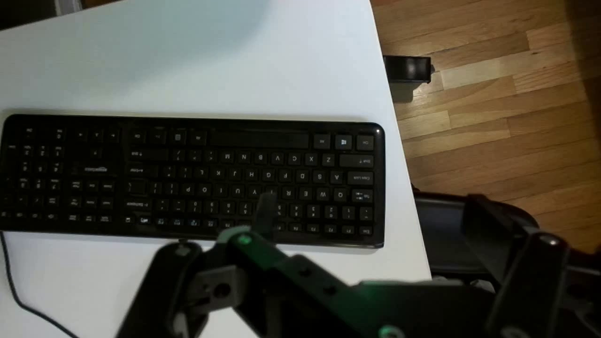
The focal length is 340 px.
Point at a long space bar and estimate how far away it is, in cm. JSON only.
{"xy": [224, 139], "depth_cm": 39.2}
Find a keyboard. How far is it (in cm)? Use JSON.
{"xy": [109, 175], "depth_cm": 39.7}
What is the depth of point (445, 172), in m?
1.086
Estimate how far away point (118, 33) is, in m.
0.418
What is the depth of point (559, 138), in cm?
106.2
